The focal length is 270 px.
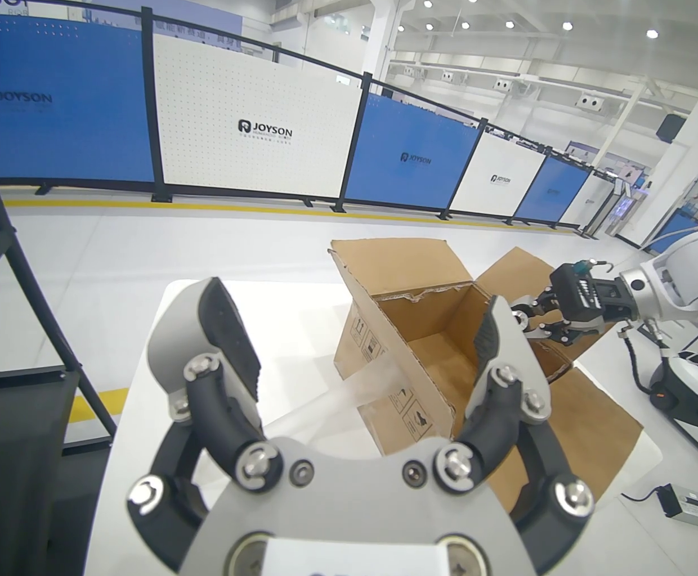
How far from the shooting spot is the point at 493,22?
4302mm

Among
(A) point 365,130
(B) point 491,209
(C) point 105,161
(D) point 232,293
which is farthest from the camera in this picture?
(B) point 491,209

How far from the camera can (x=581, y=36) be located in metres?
4.300

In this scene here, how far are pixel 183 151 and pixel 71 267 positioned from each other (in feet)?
3.593

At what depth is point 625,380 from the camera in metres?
1.633

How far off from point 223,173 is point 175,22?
93.4 cm

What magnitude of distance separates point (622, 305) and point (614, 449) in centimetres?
18.4

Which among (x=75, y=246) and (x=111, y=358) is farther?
(x=75, y=246)

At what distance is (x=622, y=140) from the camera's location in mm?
4665

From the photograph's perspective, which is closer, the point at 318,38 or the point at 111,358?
the point at 111,358

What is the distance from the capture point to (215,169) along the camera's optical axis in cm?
210.1

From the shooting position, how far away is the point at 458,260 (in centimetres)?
59.5

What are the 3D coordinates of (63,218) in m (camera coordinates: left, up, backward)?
(1.793, 0.435, -1.618)

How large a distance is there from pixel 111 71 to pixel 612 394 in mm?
3632

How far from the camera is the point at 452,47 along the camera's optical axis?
14.614 feet

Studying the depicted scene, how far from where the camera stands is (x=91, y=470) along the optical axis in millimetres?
712

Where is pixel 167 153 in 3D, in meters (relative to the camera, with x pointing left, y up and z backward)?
(1.314, 0.967, -1.907)

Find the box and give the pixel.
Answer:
(419, 348)
